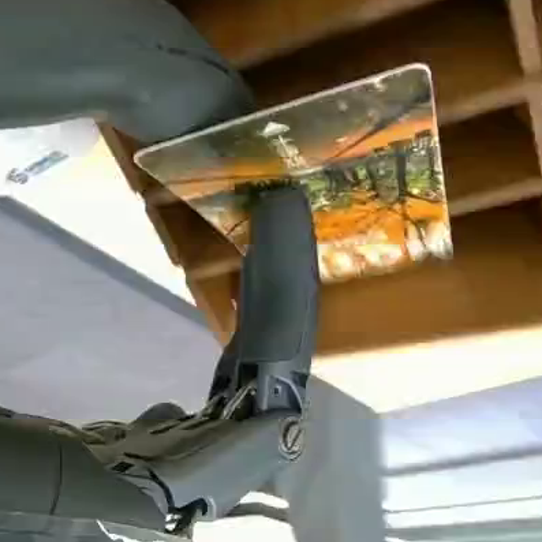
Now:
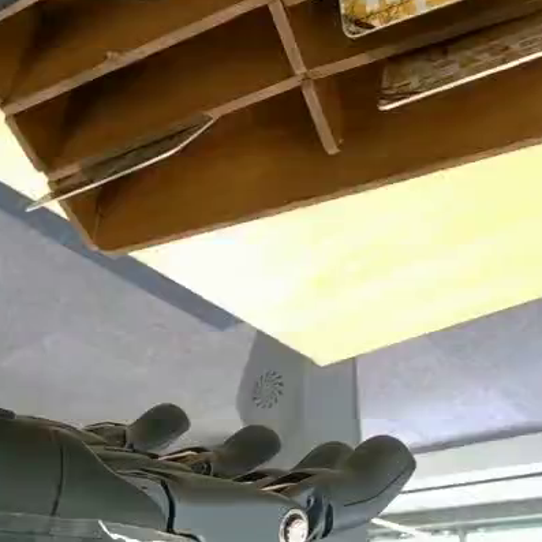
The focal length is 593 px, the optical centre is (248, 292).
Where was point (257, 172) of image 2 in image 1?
[451, 280]
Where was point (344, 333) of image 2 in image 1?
[409, 382]
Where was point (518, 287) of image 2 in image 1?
out of view
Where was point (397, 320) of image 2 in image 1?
[469, 371]
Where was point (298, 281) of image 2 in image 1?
hidden
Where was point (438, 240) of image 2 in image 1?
hidden
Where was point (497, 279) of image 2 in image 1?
out of view
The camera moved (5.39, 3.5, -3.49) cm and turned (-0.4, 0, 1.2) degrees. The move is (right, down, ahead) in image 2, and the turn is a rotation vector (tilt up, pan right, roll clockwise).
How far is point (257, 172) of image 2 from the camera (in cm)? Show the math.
Same point in image 1: (451, 280)
Lens distortion: small
With the camera's turn undone = (451, 280) rotated by (0.4, 0, -1.2) degrees = (451, 272)
Disparity in x = 451 - 257 = 194 px
Pixels from centre = 451 - 248 = 203 px
Depth = (focal length * move right - pixels from centre * move ahead) / disparity = (593 * 5.39 - 203 * (-3.49)) / 194 = (3196.27 - (-708.47)) / 194 = 3904.74 / 194 = 20.1 cm
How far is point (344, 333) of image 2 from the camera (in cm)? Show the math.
Same point in image 1: (409, 382)
Lens distortion: small
With the camera's turn undone = (409, 382) rotated by (0.4, 0, -1.2) degrees = (411, 374)
Disparity in x = 411 - 344 = 67 px
Pixels from centre = 411 - 248 = 163 px
Depth = (focal length * move right - pixels from centre * move ahead) / disparity = (593 * 5.39 - 163 * (-3.49)) / 67 = (3196.27 - (-568.87)) / 67 = 3765.14 / 67 = 56.2 cm
